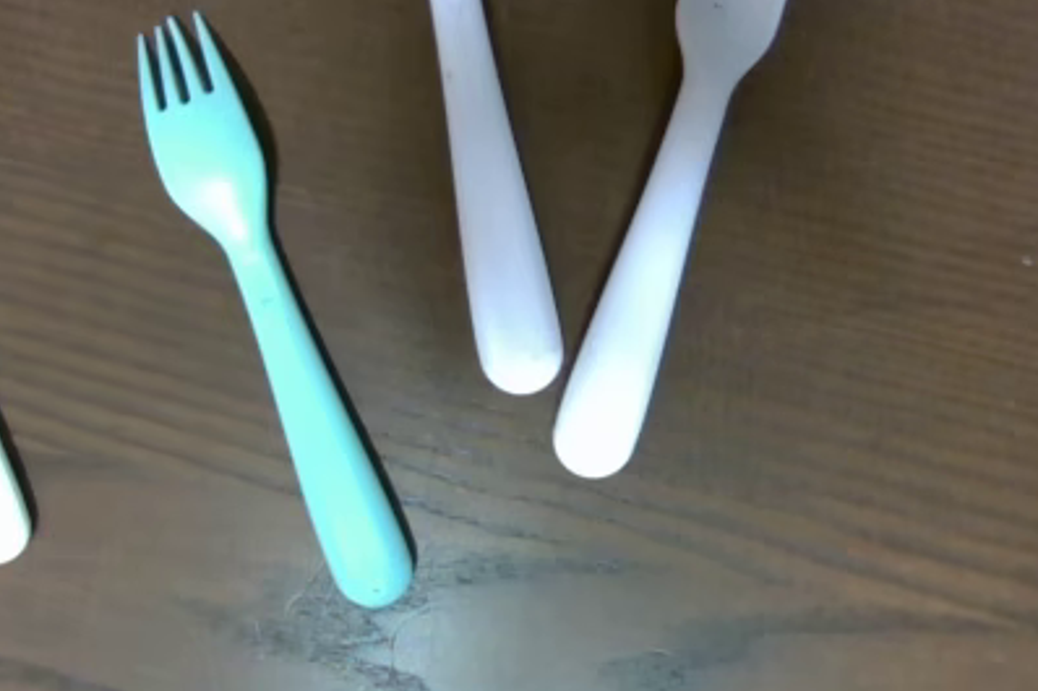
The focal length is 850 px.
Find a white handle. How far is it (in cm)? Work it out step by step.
Location: (509, 295)
Endpoints: (456, 199), (526, 186)
Span in the image = √((526 - 456)² + (199 - 186)²) = 71 px
Actual span ≈ 1.8 cm
Distance = focal length · actual span / span in the image = 850 · 1.8 / 71 = 21.5 cm
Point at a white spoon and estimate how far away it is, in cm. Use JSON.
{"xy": [632, 319], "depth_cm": 22.0}
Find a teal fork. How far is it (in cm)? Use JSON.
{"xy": [204, 142], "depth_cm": 20.7}
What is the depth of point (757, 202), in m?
0.220
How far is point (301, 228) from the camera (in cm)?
22.1
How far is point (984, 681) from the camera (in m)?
0.244
